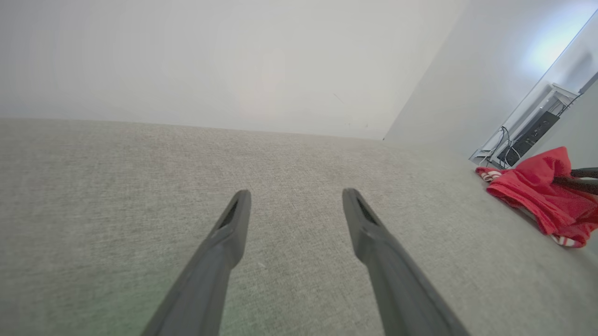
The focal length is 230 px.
[request] How far from the camera would you say point <65, 307> is? Answer in cm.
[reply] 9.0 cm
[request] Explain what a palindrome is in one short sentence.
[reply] A palindrome is a word or phrase that reads the same forwards and backwards, such as "level".
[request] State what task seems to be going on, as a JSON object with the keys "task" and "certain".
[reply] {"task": "possibly handling or folding a red cloth", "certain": false}
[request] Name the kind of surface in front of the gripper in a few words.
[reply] A plain, flat grey-beige surface
[request] Could you check which is nearer to the camera, point <364, 23> or the garment at pixel <537, 196>?
[reply] the garment at pixel <537, 196>
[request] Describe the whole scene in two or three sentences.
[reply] Two dark gripper fingers reach up from the bottom of the view over a mostly empty grey-beige surface with a pale wall behind it. At the right edge lies a crumpled piece of red fabric with some white patterning, partly overlapped by something dark. Behind the fabric are some cables and a dark, strip-like object near the wall.
